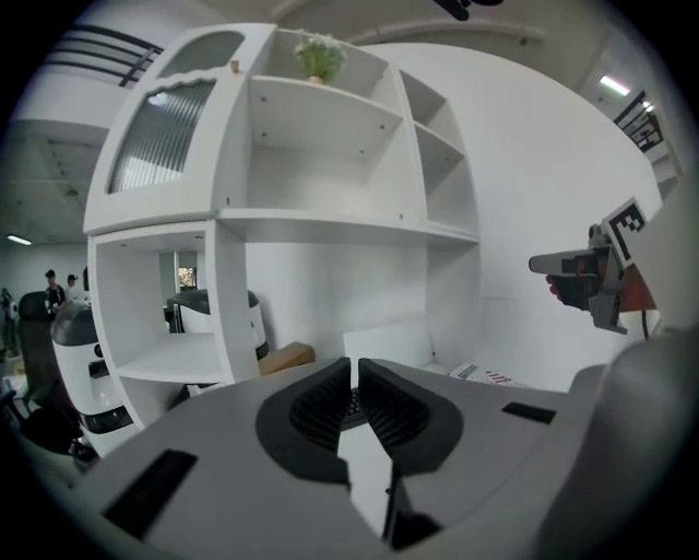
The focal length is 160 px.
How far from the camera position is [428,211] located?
0.636 metres

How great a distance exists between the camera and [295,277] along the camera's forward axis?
1.098 m

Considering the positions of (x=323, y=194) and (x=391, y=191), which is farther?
(x=323, y=194)

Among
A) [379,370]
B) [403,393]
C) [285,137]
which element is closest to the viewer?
[403,393]

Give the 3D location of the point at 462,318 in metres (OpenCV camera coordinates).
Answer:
(0.418, 0.154, 0.537)

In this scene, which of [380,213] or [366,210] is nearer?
[380,213]

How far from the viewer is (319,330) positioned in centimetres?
105.3

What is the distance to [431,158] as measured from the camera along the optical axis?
483 mm

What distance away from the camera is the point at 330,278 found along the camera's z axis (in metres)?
0.980

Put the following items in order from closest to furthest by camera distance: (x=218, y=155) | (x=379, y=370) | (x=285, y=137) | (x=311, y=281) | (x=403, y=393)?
(x=403, y=393), (x=379, y=370), (x=218, y=155), (x=285, y=137), (x=311, y=281)

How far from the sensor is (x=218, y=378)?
0.203 m

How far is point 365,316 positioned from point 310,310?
0.385m

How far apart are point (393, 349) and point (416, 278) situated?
13.66 inches

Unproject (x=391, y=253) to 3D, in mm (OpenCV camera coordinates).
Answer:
(208, -124, 814)

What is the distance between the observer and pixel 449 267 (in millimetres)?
583

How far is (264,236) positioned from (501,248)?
0.922 meters

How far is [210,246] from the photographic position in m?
0.195

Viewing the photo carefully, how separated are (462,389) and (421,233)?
371 millimetres

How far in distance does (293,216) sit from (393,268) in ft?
2.126

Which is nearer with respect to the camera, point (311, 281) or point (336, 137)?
point (336, 137)

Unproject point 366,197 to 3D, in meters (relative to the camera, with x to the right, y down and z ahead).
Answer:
(0.056, -0.280, 0.539)

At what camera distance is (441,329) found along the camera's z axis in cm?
62.5

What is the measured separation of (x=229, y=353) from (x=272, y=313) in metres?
1.126
